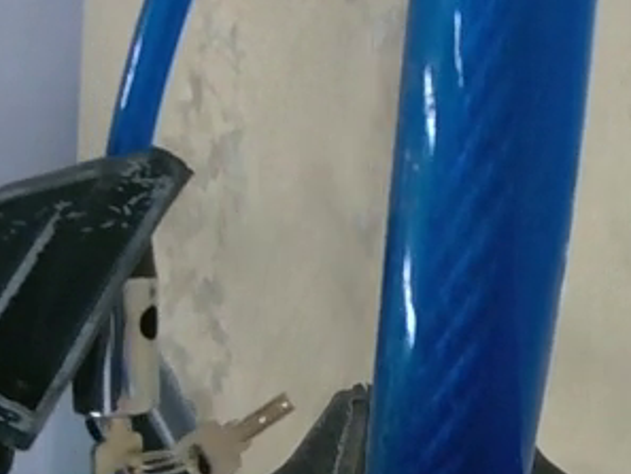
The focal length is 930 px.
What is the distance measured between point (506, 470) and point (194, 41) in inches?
15.59

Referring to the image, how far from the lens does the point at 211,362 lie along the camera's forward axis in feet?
1.521

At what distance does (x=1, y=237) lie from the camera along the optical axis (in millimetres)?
252

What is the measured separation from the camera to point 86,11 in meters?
0.583

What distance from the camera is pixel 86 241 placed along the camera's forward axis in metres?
0.258

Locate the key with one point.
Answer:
(209,449)

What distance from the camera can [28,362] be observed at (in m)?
0.251

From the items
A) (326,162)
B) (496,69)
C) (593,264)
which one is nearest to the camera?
(496,69)

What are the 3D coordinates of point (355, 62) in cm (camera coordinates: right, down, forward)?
(1.5, -5.9, 31.4)

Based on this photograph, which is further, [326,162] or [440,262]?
[326,162]

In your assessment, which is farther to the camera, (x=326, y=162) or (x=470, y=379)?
(x=326, y=162)

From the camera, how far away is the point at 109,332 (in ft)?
0.890

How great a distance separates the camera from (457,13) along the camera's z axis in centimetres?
5.6

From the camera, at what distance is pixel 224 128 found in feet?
1.374

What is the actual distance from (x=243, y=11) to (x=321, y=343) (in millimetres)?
140

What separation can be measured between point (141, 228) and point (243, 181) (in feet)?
0.481

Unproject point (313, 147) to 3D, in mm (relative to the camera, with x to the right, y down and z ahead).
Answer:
(0, -34, 348)

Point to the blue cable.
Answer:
(485, 113)

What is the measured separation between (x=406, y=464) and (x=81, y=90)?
0.576 metres
